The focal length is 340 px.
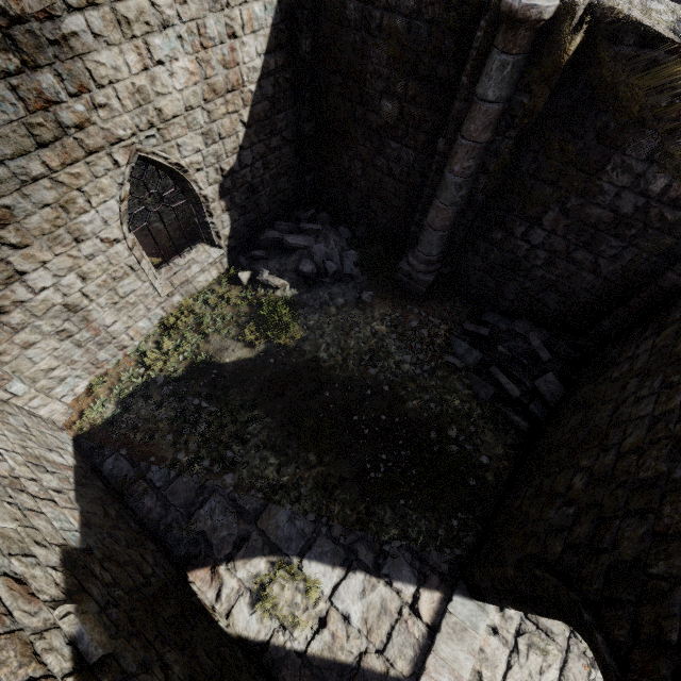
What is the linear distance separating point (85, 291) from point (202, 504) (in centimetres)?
492

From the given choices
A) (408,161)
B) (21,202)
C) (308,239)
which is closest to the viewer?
(21,202)

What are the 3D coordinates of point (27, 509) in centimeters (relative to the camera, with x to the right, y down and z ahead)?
(-377, 203, 410)

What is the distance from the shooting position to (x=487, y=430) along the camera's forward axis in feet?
26.1

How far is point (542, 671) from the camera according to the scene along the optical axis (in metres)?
5.95

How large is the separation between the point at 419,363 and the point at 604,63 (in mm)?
6208

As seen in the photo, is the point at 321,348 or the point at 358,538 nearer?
the point at 358,538

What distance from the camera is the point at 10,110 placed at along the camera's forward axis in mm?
4480

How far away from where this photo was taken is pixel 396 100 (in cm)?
721

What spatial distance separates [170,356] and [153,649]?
604 cm

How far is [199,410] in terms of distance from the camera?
794 cm

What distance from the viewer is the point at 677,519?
3.33 metres

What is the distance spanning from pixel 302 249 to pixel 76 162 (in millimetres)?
5293

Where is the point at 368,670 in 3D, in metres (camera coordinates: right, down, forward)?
(0.48, 5.58, 5.75)

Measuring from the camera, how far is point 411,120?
23.9 feet

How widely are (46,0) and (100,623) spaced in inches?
281

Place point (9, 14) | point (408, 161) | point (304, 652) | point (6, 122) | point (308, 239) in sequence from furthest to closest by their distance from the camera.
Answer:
1. point (308, 239)
2. point (408, 161)
3. point (304, 652)
4. point (6, 122)
5. point (9, 14)

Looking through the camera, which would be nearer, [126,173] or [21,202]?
[21,202]

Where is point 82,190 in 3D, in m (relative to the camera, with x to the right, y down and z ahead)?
(-4.37, -2.53, 5.77)

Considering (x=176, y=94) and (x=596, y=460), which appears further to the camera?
(x=176, y=94)

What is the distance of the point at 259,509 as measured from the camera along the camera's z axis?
23.0ft

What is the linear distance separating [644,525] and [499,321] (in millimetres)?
5974

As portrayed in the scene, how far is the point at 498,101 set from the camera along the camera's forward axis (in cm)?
570
